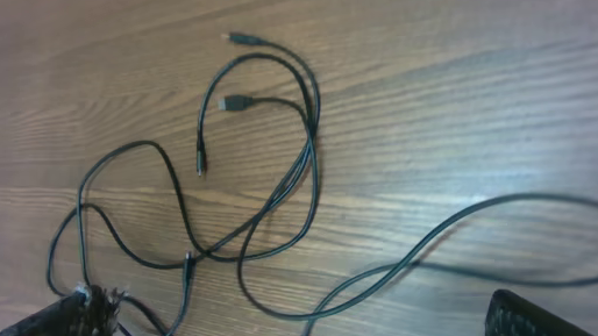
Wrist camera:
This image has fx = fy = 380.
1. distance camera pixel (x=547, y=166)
0.273 metres.
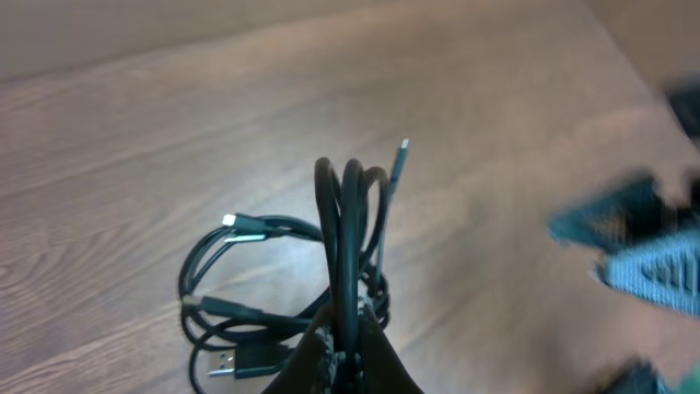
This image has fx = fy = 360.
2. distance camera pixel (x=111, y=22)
0.480 metres.
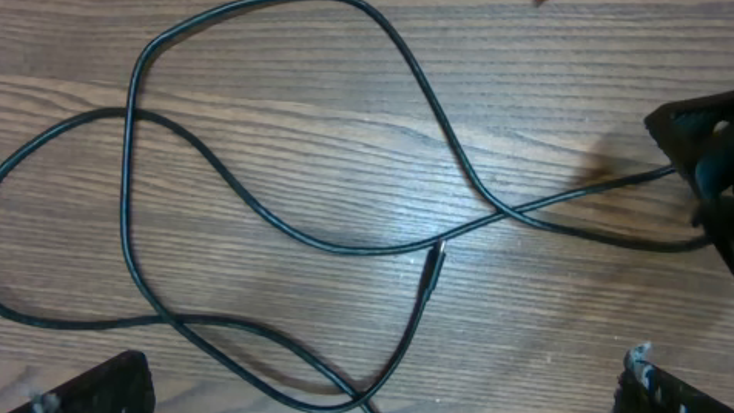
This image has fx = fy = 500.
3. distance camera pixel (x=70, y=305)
0.286 metres.
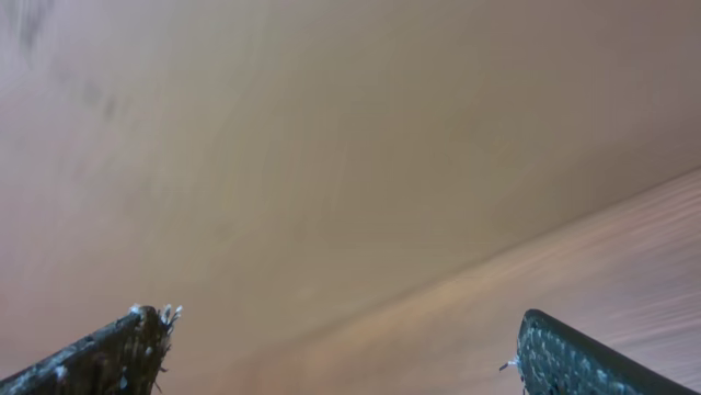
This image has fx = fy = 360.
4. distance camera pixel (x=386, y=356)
0.559 metres.
